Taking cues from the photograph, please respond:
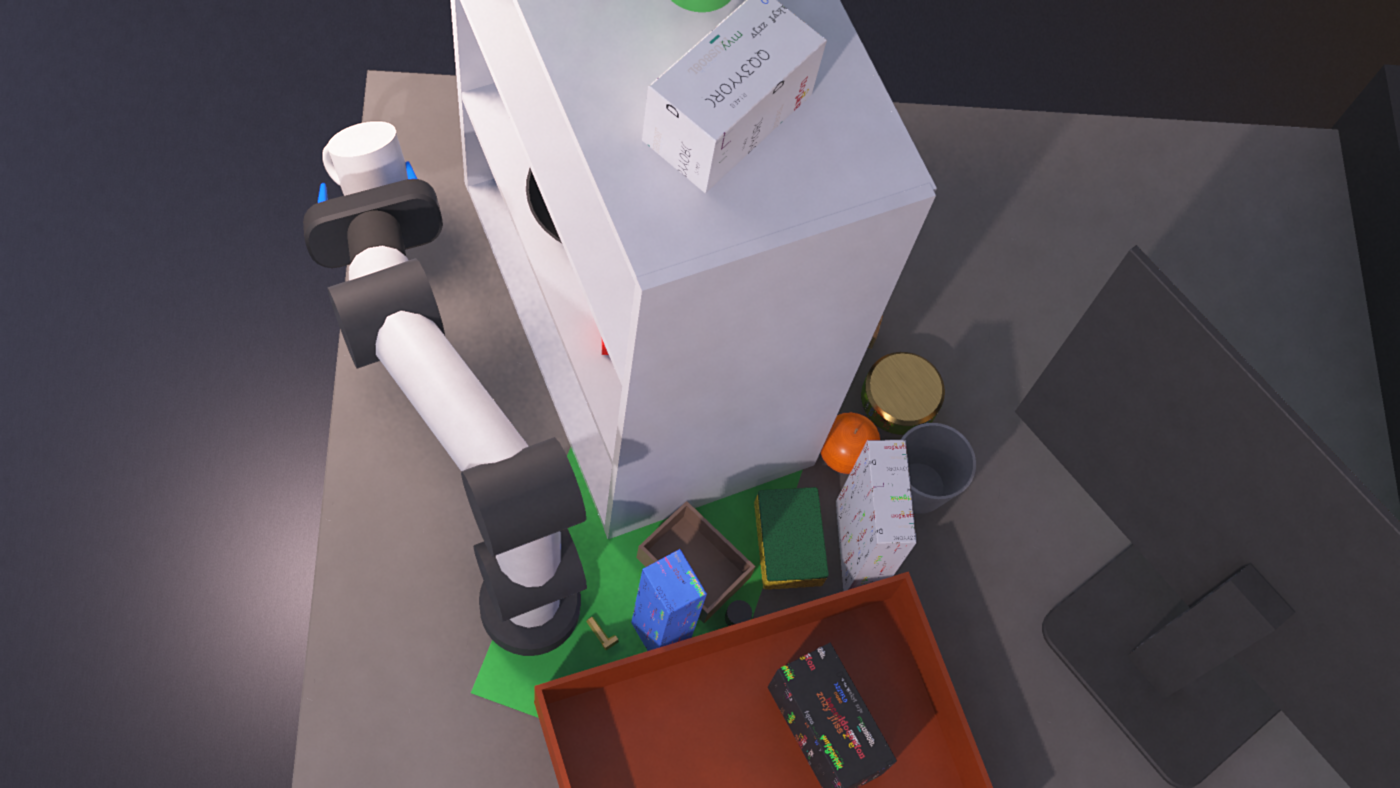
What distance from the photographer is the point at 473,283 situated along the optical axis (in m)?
1.773

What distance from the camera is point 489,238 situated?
70.15 inches

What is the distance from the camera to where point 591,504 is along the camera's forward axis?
168.6 centimetres

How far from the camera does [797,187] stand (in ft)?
3.929

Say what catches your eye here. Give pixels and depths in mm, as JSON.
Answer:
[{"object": "can", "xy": [902, 392], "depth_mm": 1731}]

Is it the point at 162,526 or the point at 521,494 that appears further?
the point at 162,526

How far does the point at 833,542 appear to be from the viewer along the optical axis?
169.6cm

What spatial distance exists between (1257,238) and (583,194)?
2.920 ft

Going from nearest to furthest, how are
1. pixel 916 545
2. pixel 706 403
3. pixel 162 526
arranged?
pixel 706 403, pixel 916 545, pixel 162 526

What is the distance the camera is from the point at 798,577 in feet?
5.381

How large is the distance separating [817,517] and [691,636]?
18.0 centimetres

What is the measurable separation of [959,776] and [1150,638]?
0.230 metres

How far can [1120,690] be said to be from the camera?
65.09 inches

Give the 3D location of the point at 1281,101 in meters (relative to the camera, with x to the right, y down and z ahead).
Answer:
(0.961, -0.483, 2.717)

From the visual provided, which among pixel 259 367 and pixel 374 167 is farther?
pixel 259 367

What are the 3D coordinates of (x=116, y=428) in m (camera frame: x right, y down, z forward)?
(-0.820, 0.048, 2.311)

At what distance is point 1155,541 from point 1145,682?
0.631 ft

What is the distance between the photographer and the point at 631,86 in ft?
3.996
